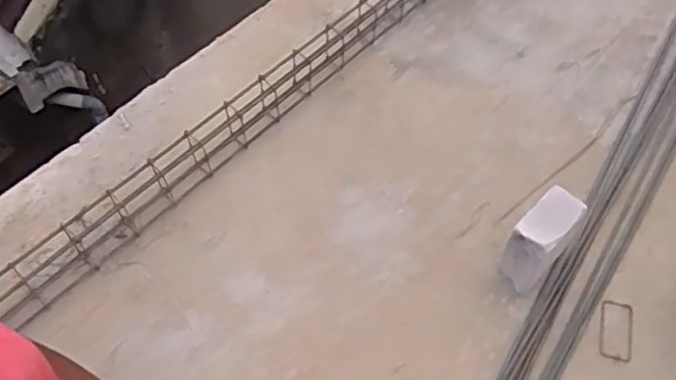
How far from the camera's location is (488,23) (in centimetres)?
249.6

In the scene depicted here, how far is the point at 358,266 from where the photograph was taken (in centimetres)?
183.5

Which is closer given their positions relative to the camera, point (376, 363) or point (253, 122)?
point (376, 363)

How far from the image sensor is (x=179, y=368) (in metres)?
1.656

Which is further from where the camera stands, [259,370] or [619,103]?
[619,103]

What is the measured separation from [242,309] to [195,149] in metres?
0.508

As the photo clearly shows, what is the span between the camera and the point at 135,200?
1862mm

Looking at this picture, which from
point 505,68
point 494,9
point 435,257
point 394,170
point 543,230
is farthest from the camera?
point 494,9

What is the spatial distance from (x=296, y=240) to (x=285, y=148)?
35.1cm

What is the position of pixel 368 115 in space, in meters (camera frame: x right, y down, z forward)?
(0.102, -0.246, 2.182)

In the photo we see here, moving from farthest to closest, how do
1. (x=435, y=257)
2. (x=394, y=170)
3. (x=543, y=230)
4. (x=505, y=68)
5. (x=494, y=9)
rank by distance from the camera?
(x=494, y=9) → (x=505, y=68) → (x=394, y=170) → (x=435, y=257) → (x=543, y=230)

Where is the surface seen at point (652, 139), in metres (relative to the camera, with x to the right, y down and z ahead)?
(1.033, -0.165, 2.134)

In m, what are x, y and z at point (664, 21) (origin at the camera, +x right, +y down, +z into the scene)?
(1.265, -0.652, 2.544)

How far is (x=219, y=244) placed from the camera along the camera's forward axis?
74.84 inches

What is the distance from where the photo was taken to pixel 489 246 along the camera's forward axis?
1876 mm

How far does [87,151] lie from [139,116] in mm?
206

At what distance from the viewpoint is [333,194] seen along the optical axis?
1.995 m

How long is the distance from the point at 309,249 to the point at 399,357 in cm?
41.3

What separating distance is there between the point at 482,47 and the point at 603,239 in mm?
876

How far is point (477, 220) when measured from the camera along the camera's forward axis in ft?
6.327

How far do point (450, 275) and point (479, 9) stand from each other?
47.89 inches

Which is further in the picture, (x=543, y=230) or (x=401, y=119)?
(x=401, y=119)

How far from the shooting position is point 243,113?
2.052m
